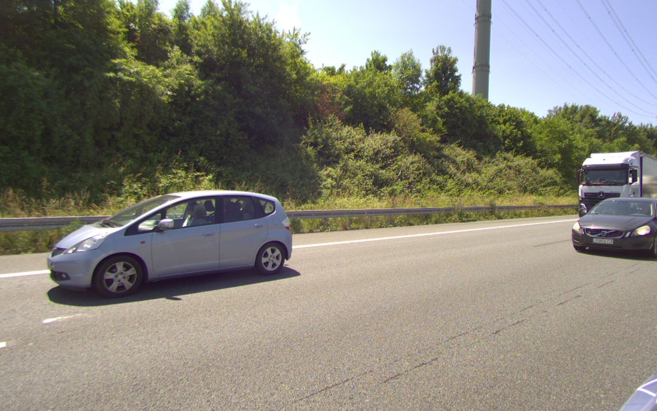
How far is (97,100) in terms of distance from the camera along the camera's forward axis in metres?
15.8

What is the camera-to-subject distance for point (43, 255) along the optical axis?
9199 millimetres

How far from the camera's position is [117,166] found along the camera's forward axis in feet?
50.7

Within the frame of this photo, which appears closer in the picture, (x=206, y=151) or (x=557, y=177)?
(x=206, y=151)

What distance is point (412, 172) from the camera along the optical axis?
25.1 meters

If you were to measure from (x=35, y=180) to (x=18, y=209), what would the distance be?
2.85 meters

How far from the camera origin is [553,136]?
45.2 m

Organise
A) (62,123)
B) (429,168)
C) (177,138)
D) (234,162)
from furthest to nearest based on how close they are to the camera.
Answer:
1. (429,168)
2. (234,162)
3. (177,138)
4. (62,123)

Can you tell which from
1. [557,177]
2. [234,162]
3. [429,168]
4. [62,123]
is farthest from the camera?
[557,177]

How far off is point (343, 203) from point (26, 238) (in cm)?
1128

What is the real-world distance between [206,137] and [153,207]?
13.3 meters

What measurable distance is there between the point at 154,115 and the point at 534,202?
83.9ft

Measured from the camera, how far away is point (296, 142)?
2401 cm

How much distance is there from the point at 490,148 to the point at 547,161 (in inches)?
338

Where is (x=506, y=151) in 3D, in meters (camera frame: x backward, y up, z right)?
(-40.33, 5.31, 18.25)

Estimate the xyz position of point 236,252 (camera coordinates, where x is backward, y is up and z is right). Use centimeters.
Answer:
(-676, -76, -155)

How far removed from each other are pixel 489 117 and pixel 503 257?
36419 millimetres

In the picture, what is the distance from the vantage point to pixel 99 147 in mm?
16519

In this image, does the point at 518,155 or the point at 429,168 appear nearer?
the point at 429,168

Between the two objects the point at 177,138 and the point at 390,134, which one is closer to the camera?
the point at 177,138

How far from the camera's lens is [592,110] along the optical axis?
64995mm

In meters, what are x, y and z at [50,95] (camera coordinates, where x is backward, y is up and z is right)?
(-14.32, 3.83, -10.07)

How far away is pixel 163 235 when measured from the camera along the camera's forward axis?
6.03m
